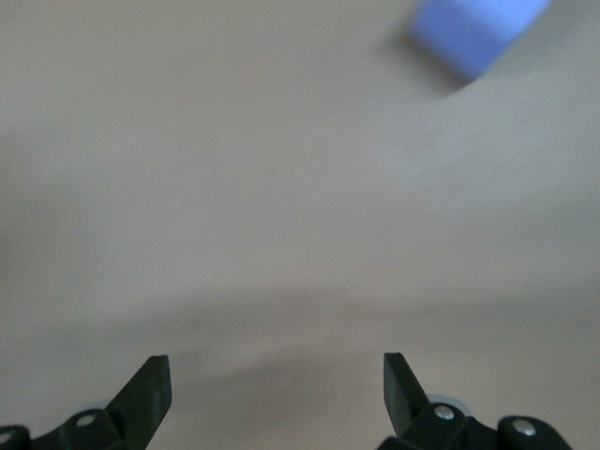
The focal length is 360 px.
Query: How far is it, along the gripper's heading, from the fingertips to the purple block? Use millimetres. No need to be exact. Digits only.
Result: 75
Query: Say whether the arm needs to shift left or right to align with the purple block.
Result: right
